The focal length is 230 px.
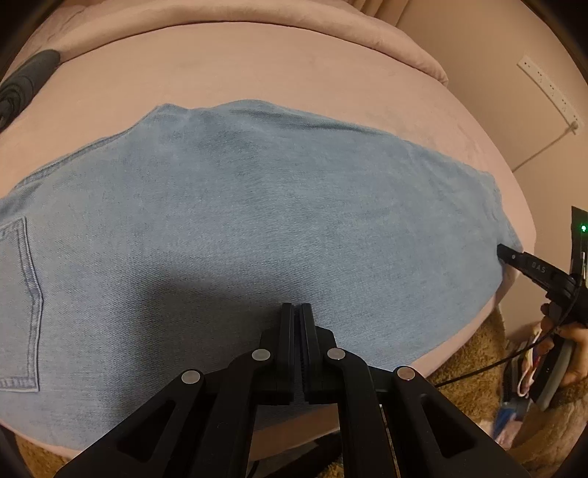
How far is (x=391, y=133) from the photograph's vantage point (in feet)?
0.678

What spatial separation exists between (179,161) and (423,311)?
195mm

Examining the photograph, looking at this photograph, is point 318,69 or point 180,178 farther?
point 318,69

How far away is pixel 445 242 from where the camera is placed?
6.52 inches

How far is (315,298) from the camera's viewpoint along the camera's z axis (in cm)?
12.2

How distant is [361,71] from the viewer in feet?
0.928

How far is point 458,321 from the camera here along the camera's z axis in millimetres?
142

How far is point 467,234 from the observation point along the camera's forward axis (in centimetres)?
18.4

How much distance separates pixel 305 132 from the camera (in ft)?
0.538

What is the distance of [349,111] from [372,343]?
0.715ft

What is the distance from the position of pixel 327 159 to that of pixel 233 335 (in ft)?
0.445

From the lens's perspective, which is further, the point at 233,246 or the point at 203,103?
the point at 203,103

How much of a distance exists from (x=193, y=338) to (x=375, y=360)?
10.2 centimetres

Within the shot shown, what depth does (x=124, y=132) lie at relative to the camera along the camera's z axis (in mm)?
119

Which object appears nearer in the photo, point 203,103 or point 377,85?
point 203,103

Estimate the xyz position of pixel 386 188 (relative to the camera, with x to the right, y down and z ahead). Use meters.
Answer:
(0.073, -0.050, 0.165)

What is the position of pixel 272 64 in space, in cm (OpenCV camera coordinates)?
(-2.7, -23.6, 21.3)

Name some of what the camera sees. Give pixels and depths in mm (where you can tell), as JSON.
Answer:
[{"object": "white power strip", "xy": [549, 90]}, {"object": "back pocket", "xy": [20, 294]}, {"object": "pants", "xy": [239, 228], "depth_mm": 124}, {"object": "pink bed", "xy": [257, 66], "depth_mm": 201}]
